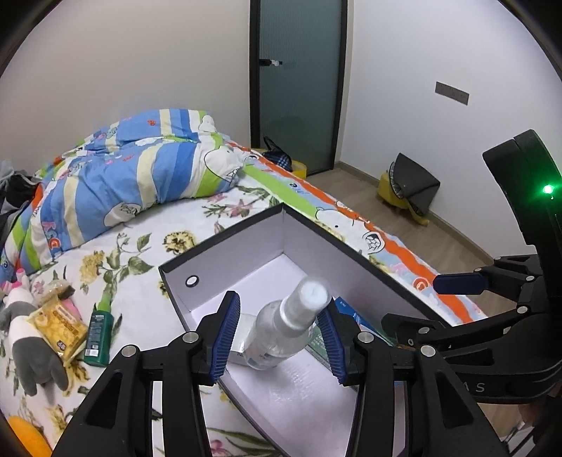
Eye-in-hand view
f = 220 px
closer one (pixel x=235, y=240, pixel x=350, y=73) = Pixel x=235, y=240
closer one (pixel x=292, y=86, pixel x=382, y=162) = Pixel x=292, y=86
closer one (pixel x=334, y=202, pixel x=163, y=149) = Pixel x=163, y=149
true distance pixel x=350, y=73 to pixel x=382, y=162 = 33 in
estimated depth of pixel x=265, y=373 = 10 in
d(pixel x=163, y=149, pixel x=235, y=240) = 14 in
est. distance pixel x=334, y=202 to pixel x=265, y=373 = 18 in
